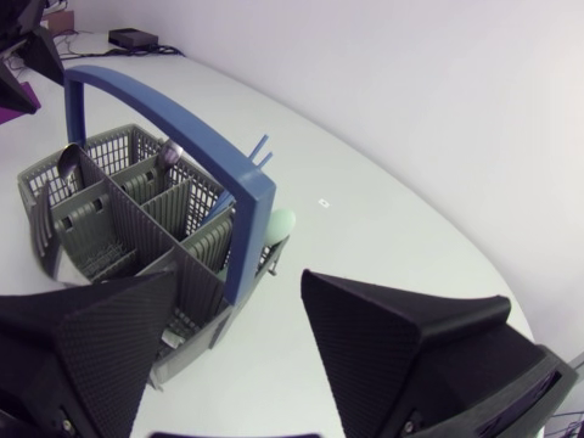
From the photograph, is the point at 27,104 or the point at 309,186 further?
the point at 309,186

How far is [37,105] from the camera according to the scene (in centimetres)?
39.1

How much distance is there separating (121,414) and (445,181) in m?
0.703

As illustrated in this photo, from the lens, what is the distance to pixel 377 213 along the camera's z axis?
51.5 cm

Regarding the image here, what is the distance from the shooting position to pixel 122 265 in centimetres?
21.7

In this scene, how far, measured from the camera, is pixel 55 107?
0.408 m

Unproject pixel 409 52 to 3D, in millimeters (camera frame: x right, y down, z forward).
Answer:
(281, -359, 500)

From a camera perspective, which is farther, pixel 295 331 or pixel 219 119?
pixel 219 119

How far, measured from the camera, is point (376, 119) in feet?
2.051

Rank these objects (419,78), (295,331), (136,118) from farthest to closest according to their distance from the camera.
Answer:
(419,78) > (136,118) > (295,331)

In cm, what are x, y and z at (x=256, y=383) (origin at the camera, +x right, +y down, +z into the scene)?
(-2.9, 16.6, 24.2)

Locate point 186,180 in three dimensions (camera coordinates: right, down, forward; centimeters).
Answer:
(-9.7, -3.6, 24.2)

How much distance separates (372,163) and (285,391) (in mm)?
551

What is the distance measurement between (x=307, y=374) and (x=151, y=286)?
0.800 ft

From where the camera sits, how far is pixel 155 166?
0.815 feet

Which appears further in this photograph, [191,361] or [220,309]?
[191,361]

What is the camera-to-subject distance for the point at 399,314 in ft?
0.189

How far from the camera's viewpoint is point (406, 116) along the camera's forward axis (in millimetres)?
580

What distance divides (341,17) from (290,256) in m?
0.567

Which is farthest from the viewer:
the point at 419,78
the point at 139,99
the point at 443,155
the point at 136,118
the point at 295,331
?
the point at 443,155

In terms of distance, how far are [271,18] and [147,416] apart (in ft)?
2.806

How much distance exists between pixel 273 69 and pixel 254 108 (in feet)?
0.511

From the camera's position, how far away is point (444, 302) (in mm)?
61
